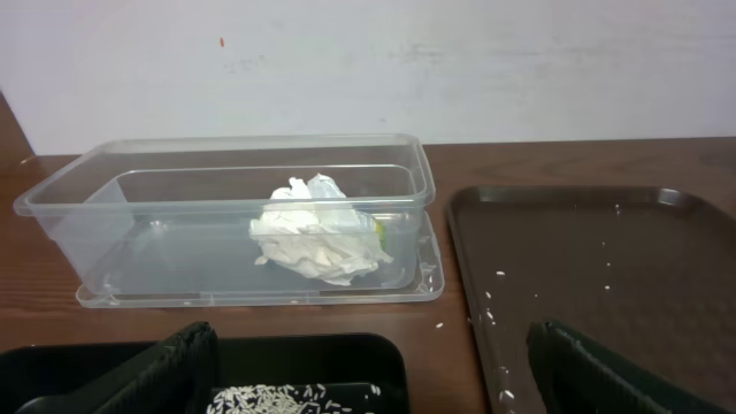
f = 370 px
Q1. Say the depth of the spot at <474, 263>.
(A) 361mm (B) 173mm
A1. (A)

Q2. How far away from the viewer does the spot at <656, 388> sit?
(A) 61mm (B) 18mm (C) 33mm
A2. (A)

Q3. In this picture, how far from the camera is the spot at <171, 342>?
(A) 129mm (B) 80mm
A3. (B)

